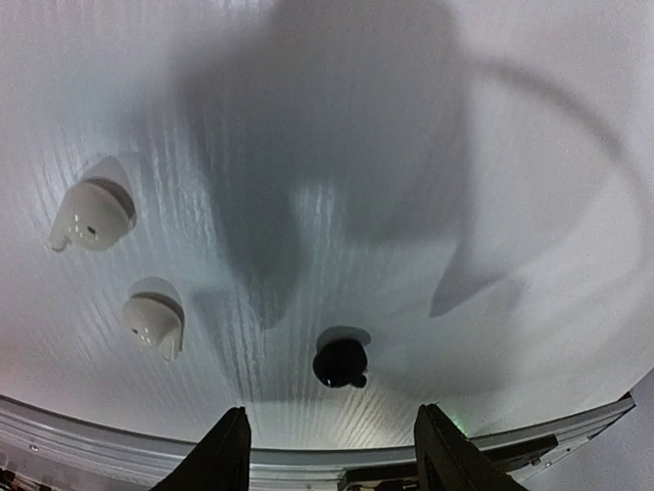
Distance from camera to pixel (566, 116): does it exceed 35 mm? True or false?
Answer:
True
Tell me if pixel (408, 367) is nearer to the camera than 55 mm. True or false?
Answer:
False
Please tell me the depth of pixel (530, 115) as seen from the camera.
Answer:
69 mm
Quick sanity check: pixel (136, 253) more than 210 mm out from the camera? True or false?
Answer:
False
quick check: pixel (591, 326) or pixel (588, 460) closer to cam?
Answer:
Pixel (591, 326)
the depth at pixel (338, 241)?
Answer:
90 mm
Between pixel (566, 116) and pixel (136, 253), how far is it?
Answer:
120 mm
